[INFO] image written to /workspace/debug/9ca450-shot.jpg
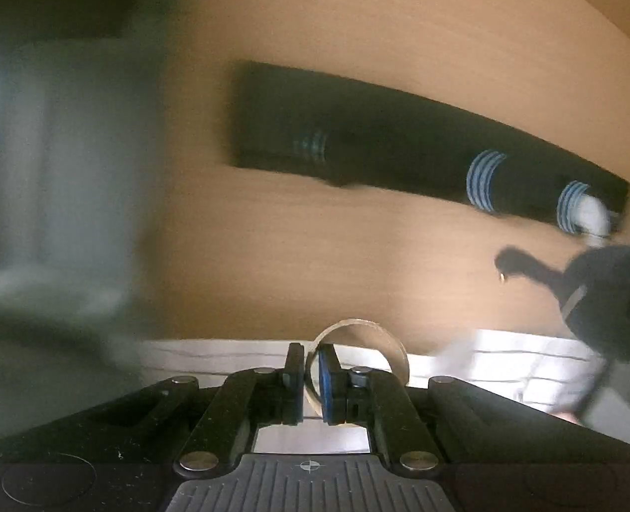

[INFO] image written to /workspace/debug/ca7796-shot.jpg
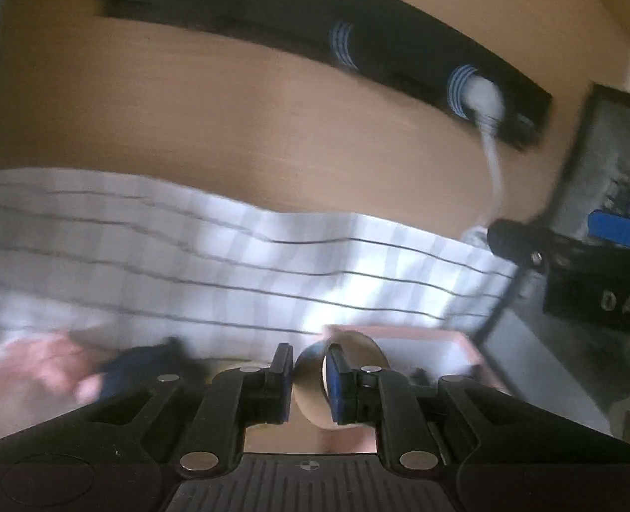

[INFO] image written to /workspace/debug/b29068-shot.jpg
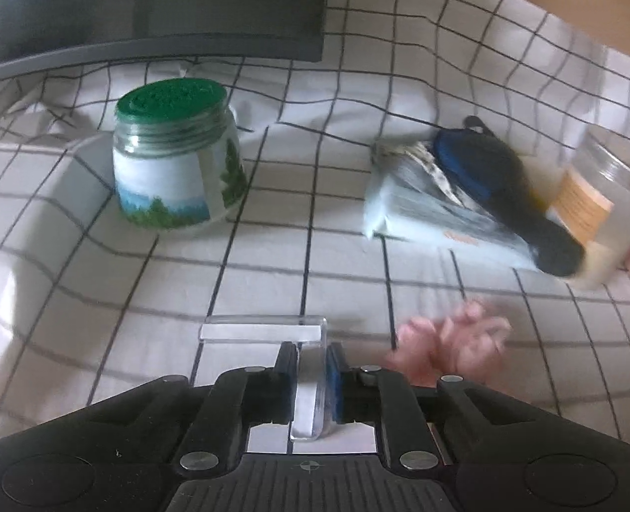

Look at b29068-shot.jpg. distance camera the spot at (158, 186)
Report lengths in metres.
0.190
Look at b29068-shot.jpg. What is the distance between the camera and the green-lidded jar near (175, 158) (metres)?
0.184
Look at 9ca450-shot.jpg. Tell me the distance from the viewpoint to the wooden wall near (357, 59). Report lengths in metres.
0.286
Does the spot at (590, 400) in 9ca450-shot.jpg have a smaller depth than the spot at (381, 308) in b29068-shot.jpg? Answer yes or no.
No
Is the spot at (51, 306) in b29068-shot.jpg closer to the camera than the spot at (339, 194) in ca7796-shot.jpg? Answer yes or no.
Yes
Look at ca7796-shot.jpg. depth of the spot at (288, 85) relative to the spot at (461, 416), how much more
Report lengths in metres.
0.213
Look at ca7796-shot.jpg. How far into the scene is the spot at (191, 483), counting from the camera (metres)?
0.051
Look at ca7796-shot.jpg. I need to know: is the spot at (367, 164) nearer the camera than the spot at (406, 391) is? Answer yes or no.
No
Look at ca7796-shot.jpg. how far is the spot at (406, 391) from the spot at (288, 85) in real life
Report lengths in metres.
0.266
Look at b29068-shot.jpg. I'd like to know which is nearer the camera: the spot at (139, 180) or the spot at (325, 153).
spot at (139, 180)
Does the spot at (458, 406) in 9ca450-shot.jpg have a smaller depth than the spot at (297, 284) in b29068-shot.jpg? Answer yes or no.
Yes
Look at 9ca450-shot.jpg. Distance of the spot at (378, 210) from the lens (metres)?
0.331
